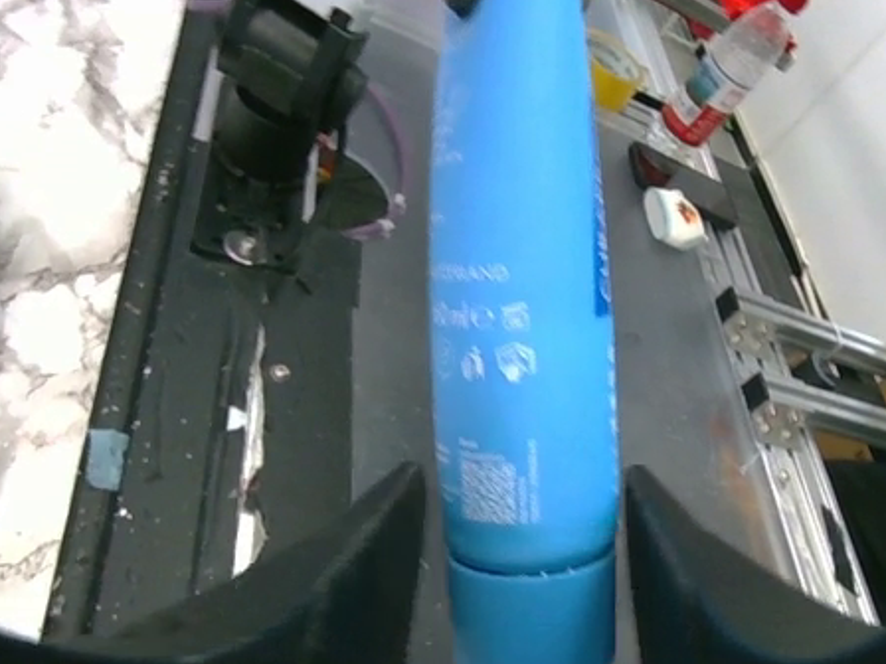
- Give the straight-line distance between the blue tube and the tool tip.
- approx 0.054 metres
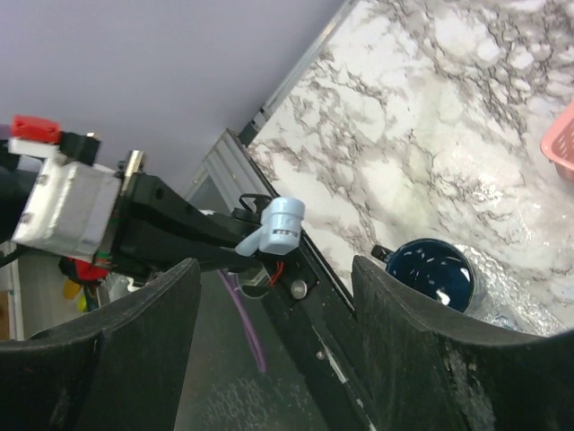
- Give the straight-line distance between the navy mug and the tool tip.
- approx 0.321 metres
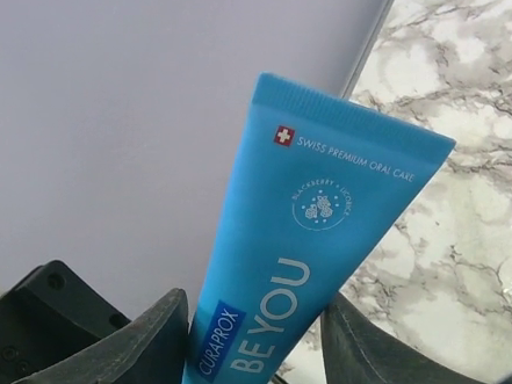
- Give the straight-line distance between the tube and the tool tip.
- approx 0.066 metres
